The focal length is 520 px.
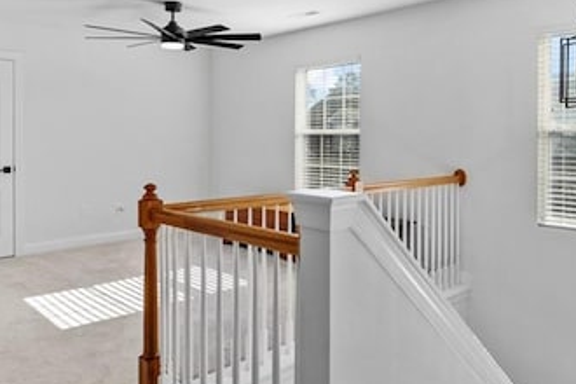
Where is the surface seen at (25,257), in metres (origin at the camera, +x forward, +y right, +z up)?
(5.35, -2.79, -0.68)

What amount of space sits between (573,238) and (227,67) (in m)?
4.38

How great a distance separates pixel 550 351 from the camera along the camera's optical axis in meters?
4.17

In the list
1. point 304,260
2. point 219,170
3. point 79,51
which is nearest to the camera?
point 304,260

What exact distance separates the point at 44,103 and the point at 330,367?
508 cm

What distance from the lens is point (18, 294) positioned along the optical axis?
13.7 ft

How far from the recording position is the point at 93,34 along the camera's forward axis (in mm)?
5704

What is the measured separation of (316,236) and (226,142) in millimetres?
5518

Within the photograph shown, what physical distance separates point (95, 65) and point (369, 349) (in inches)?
208

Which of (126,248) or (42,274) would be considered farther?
(126,248)

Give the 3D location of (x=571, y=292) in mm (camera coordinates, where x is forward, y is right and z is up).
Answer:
(4057, 2059, -711)

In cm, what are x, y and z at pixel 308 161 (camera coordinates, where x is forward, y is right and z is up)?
(597, 21, 37)

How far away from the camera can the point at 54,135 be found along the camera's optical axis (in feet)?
18.2

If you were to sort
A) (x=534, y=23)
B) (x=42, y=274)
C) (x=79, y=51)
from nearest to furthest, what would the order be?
(x=534, y=23), (x=42, y=274), (x=79, y=51)

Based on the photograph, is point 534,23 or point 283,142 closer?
point 534,23

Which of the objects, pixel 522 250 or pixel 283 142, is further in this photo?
pixel 283 142

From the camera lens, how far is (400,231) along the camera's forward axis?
4358mm

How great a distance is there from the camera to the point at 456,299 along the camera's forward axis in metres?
4.55

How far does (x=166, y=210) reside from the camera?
2369mm

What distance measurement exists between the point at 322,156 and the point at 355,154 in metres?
0.47

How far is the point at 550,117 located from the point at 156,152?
174 inches

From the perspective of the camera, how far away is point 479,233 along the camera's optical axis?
14.8 ft

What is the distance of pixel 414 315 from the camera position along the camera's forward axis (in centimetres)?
174
